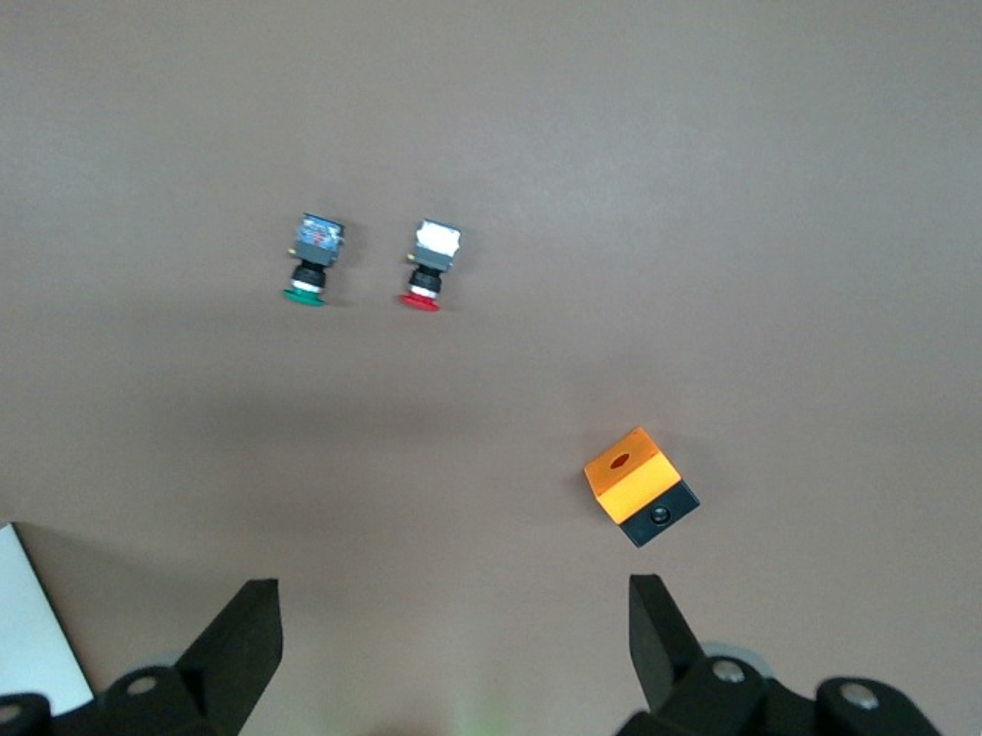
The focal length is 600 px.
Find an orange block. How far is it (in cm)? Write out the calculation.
Position in the image: (632, 474)
Edge pixels: (597, 500), (660, 452)
Apparent span = sqrt((660 - 597)^2 + (500 - 452)^2) = 79 px
Physical span ≈ 7.1 cm
Distance = focal length * physical span / apparent span = 600 * 7.1 / 79 = 53.9 cm
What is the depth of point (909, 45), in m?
0.516
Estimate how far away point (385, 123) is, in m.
0.528
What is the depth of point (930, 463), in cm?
60.4
